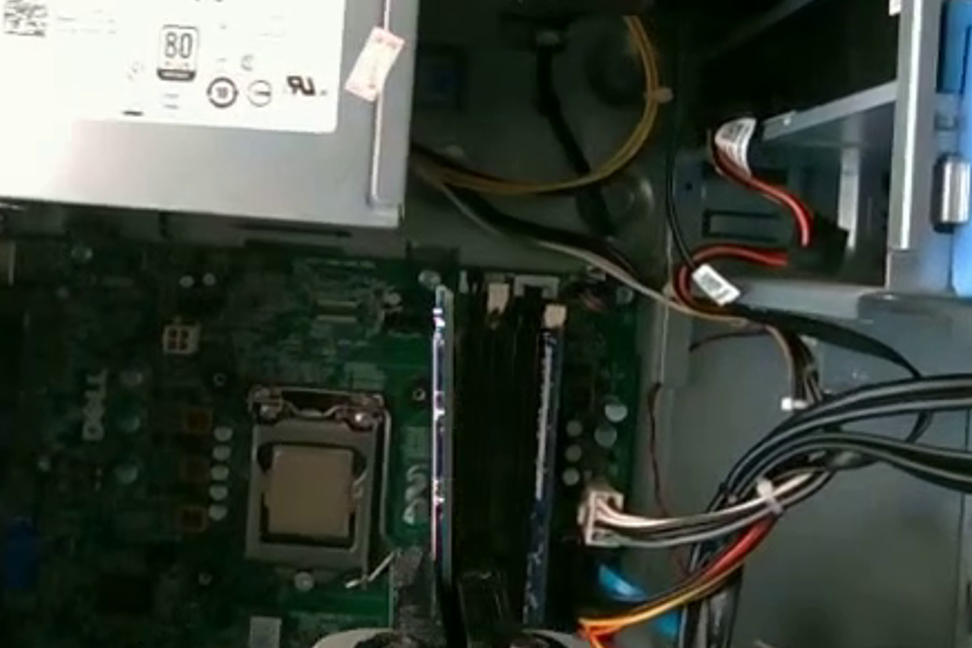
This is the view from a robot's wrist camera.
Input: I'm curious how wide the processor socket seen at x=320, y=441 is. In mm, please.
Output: Best guess: 48mm.
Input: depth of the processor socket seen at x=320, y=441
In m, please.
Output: 0.328m from the camera.
